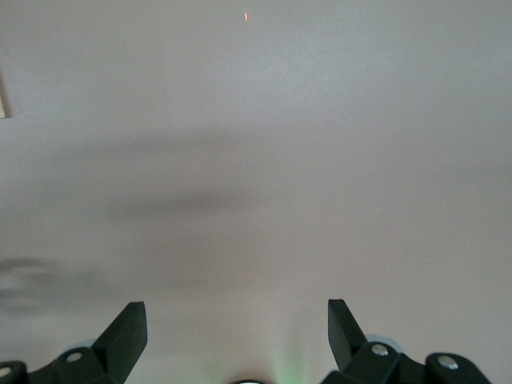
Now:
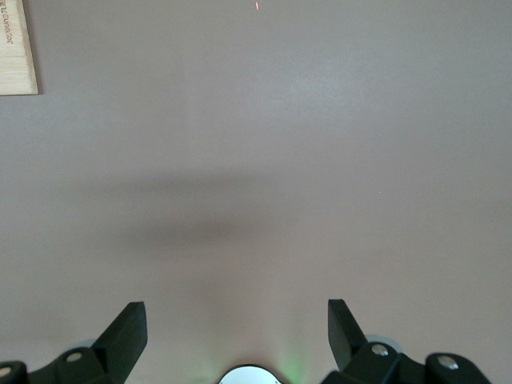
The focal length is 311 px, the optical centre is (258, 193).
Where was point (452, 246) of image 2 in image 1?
[449, 260]
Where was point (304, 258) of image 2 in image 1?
[301, 275]
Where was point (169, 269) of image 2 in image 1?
[162, 291]
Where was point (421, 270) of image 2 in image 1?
[417, 283]
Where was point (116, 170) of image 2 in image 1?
[100, 193]
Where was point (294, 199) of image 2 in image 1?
[290, 219]
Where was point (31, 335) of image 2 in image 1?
hidden
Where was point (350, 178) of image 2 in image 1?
[347, 196]
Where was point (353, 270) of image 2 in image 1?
[350, 285]
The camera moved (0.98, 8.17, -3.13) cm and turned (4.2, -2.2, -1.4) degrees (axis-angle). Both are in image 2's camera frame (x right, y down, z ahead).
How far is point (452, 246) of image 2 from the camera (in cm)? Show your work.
In image 1: (449, 260)
Lens distortion: small
Corrected for the turn = (449, 260) rotated by (-4.2, 2.2, 1.4) degrees = (468, 291)
Shift in y = 291 - 246 = 45 px
Pixels from centre = 291 - 193 = 98 px
Depth = (focal length * move down - pixels from centre * move ahead) / shift = (311 * 8.17 - 98 * (-3.13)) / 45 = (2540.87 - (-306.74)) / 45 = 2847.61 / 45 = 63.3 cm
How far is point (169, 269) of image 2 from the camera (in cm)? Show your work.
In image 1: (162, 291)
Lens distortion: small
Corrected for the turn = (162, 291) rotated by (-4.2, 2.2, 1.4) degrees = (170, 313)
Shift in y = 313 - 269 = 44 px
Pixels from centre = 313 - 193 = 120 px
Depth = (focal length * move down - pixels from centre * move ahead) / shift = (311 * 8.17 - 120 * (-3.13)) / 44 = (2540.87 - (-375.6)) / 44 = 2916.47 / 44 = 66.3 cm
